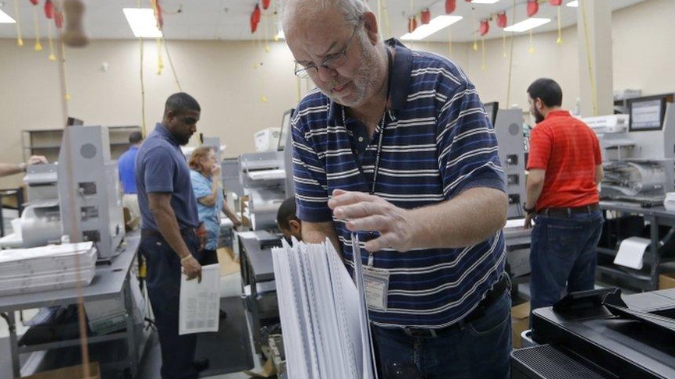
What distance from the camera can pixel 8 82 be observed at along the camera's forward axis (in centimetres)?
100

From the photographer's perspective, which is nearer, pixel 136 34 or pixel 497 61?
pixel 136 34

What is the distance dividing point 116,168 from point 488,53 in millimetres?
9347

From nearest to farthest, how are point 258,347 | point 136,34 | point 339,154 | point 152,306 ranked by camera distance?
point 136,34 → point 339,154 → point 152,306 → point 258,347

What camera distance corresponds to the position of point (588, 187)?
2.60m

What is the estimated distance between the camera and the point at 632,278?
140 inches

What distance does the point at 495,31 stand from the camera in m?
9.91

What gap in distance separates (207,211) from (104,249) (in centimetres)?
94

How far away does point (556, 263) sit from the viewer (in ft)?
8.47

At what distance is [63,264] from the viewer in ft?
7.18

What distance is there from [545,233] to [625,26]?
8.33 m

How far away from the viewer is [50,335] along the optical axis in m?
2.79

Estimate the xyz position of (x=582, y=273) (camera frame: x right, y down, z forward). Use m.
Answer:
(1.33, 0.46, 2.64)

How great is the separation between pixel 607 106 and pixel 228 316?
421cm

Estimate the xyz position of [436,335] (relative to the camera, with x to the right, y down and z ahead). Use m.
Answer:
(0.20, 0.30, 1.00)

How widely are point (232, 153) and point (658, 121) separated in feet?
24.4

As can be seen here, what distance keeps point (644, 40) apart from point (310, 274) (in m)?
10.1

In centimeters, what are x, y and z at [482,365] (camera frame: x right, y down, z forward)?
(30, 37, 102)

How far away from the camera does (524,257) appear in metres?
3.08

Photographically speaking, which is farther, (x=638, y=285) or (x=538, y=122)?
(x=638, y=285)

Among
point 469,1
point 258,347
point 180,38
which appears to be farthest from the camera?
point 180,38

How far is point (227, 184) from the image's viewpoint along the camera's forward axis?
540 centimetres

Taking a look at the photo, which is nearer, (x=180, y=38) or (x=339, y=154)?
(x=339, y=154)
